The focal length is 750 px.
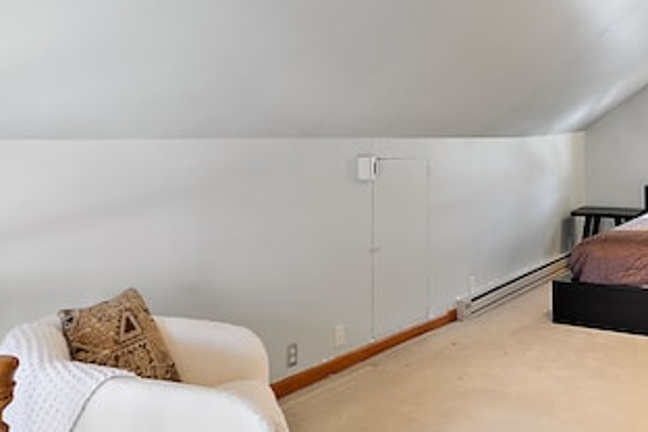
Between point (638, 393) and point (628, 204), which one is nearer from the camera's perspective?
point (638, 393)

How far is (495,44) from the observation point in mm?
4065

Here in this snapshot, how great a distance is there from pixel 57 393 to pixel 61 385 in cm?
2

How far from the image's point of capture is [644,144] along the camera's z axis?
7163 millimetres

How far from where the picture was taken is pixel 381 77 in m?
3.73

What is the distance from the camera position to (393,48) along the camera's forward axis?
138 inches

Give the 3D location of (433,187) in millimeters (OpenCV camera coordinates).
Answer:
(753, -194, 5086)

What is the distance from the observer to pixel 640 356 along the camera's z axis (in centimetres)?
441

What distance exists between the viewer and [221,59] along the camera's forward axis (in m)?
2.94

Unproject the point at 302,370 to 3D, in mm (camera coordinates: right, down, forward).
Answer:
(-99, 806, 4106)

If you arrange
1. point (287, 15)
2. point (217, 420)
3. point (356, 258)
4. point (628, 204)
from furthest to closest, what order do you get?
point (628, 204), point (356, 258), point (287, 15), point (217, 420)

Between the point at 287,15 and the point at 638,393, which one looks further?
the point at 638,393

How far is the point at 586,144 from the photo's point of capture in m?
7.53

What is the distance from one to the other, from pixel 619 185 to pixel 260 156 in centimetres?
490

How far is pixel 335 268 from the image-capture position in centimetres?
430

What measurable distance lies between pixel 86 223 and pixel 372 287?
6.42 feet

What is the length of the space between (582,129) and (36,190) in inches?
232

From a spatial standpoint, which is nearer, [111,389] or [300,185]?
[111,389]

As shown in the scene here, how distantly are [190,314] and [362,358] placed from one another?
1.32m

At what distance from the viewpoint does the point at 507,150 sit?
6.06m

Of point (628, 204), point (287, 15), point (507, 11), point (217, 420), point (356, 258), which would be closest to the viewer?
point (217, 420)

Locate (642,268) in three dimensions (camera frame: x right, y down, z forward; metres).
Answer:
(2.16, 0.36, 4.90)

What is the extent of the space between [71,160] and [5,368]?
1749mm
